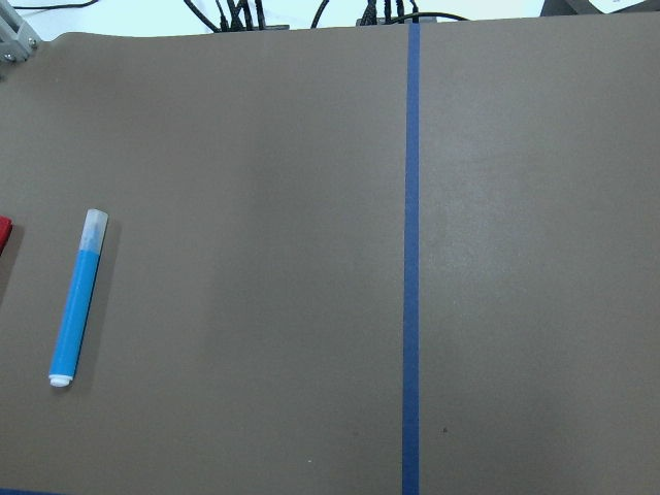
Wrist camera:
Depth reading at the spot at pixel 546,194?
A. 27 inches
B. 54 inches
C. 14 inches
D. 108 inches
C. 14 inches
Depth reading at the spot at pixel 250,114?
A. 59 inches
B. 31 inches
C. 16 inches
C. 16 inches
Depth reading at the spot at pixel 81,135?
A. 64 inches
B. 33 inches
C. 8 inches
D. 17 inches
D. 17 inches
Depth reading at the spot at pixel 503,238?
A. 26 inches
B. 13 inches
B. 13 inches
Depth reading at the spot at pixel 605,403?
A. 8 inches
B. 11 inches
B. 11 inches
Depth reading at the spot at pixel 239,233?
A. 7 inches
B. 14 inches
B. 14 inches
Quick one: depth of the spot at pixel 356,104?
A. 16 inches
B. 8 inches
A. 16 inches
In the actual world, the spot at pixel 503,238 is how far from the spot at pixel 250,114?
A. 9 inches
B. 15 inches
A. 9 inches
